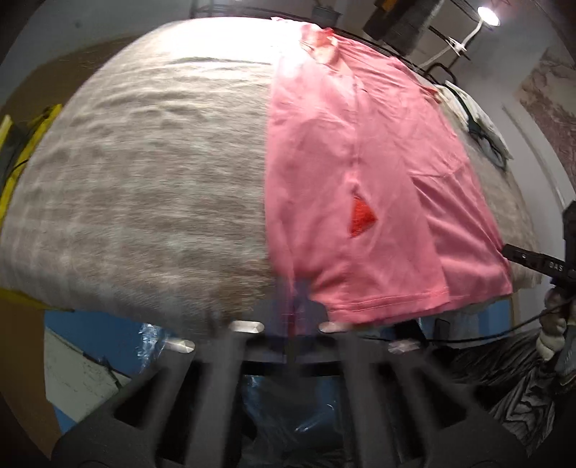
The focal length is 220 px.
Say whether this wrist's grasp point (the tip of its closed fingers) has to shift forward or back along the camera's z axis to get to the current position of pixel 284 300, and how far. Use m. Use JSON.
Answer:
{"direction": "back", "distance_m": 0.032}

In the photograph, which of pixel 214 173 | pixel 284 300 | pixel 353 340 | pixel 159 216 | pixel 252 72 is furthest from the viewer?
pixel 252 72

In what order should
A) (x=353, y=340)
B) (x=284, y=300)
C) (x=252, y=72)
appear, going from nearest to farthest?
(x=353, y=340)
(x=284, y=300)
(x=252, y=72)

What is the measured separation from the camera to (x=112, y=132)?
0.136 meters

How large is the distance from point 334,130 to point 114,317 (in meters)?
0.212

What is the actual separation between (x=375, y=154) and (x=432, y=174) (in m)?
0.082

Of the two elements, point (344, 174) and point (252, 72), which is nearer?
point (344, 174)

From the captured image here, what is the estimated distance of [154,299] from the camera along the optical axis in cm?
10.0

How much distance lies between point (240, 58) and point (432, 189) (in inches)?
10.88

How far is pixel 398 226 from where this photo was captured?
14.8 centimetres

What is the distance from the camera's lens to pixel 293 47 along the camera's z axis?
26.3 cm

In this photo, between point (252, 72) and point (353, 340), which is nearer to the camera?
point (353, 340)

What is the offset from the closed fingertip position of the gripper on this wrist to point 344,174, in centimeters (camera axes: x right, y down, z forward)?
(4.1, -7.5, 2.5)

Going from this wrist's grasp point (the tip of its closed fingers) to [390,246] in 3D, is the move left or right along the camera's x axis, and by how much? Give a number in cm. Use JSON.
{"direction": "right", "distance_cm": 6.9}

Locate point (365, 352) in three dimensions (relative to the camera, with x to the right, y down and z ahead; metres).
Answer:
(0.027, 0.042, 0.065)

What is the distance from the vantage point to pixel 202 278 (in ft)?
0.363

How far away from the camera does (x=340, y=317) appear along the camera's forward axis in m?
0.116

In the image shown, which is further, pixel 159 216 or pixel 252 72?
pixel 252 72

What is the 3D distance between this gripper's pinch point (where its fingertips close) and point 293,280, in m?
0.015

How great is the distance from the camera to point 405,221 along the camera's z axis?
15.1cm

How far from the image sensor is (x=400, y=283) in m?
0.130

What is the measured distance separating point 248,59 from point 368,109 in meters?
0.164

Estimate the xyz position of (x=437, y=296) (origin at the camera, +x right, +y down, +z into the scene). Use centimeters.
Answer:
(10.9, 4.8, 13.1)

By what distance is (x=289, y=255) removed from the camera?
0.408 ft

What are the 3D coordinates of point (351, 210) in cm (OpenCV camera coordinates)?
(4.2, -1.3, 14.4)

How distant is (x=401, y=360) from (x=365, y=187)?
123mm

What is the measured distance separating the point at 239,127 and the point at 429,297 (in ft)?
0.634
